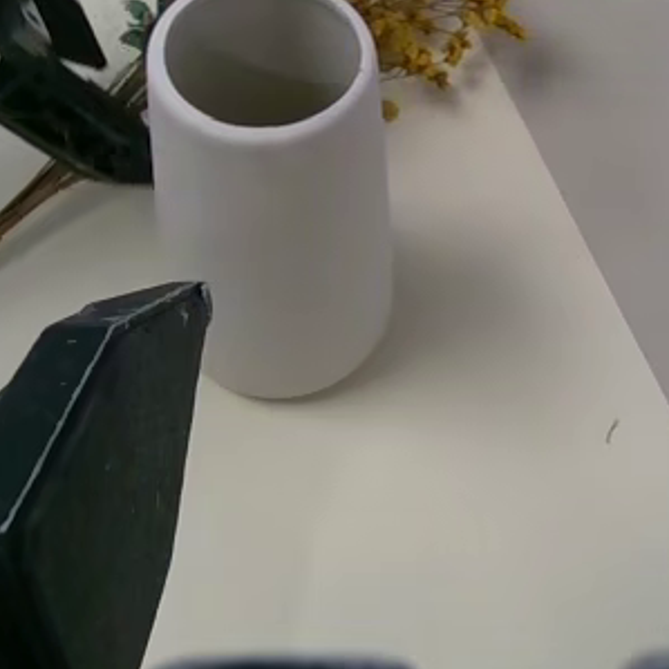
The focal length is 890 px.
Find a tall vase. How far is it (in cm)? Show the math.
Pixel: (265, 86)
Edges: (158, 196), (385, 174)
Size in pixels = sqrt((385 - 158)**2 + (196 - 174)**2) = 228 px
Real size ~ 6.4 cm
Depth = focal length * real size / size in pixels = 890 * 6.4 / 228 = 25.0 cm
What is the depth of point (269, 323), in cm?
27.4
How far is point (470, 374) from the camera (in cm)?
32.7
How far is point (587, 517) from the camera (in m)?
0.304
